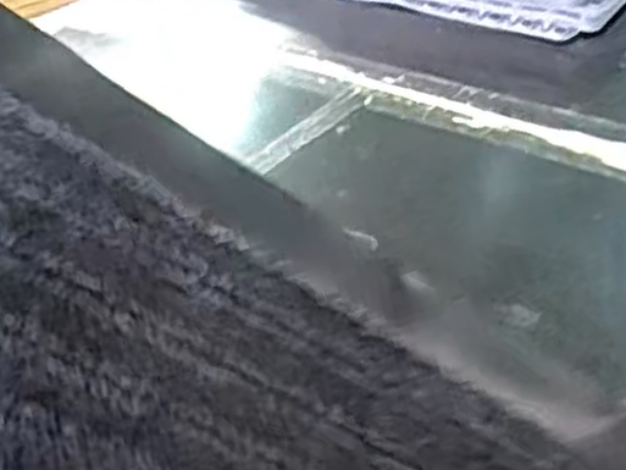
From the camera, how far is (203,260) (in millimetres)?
229

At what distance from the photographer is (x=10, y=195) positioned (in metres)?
0.211

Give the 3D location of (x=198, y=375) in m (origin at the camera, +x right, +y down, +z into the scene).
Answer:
(-0.028, 0.034, 0.228)

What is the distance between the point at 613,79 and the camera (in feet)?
4.213

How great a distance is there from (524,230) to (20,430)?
2.675ft

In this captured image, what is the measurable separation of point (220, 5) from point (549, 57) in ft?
1.927

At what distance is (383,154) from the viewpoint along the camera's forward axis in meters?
1.092

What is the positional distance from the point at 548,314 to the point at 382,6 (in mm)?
808

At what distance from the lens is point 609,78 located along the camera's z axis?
1.290 meters

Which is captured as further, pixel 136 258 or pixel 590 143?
pixel 590 143

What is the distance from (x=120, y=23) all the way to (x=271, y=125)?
47.8 centimetres

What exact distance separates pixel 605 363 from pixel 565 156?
357mm

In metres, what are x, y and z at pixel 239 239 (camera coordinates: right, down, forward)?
(-0.018, 0.001, 0.233)

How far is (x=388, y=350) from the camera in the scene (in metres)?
0.247

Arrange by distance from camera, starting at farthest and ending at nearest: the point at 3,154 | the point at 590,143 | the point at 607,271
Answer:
the point at 590,143, the point at 607,271, the point at 3,154

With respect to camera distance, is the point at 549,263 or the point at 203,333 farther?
the point at 549,263

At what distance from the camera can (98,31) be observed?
150.6cm

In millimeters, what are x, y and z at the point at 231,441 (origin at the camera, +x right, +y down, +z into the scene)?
(-20, 52, 233)

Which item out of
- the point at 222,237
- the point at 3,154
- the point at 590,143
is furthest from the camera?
the point at 590,143

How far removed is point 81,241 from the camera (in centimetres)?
21.7

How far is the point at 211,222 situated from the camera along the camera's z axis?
0.231 m
